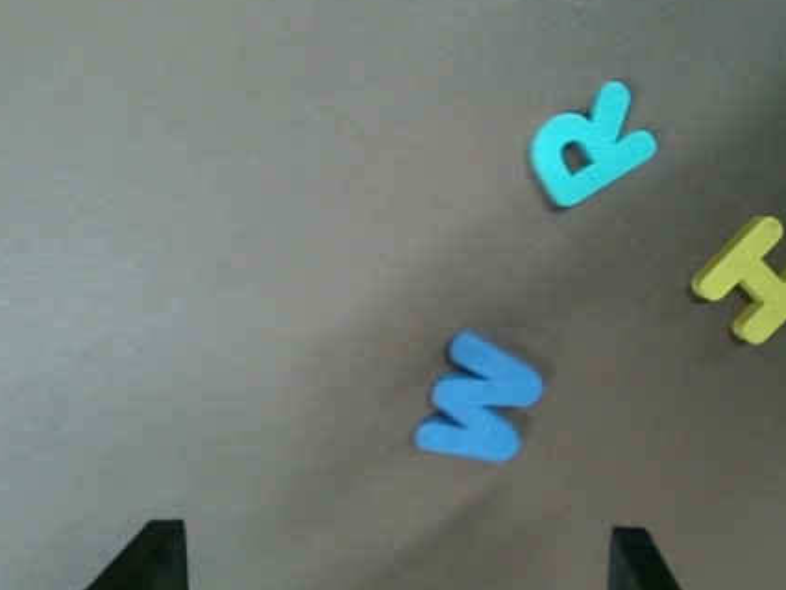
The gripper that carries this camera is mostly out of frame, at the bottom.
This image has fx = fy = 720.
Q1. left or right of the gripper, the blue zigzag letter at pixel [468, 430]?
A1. Right.

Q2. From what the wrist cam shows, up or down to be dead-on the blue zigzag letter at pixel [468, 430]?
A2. Up.

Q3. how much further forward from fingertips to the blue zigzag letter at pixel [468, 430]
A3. About 5.9 centimetres.

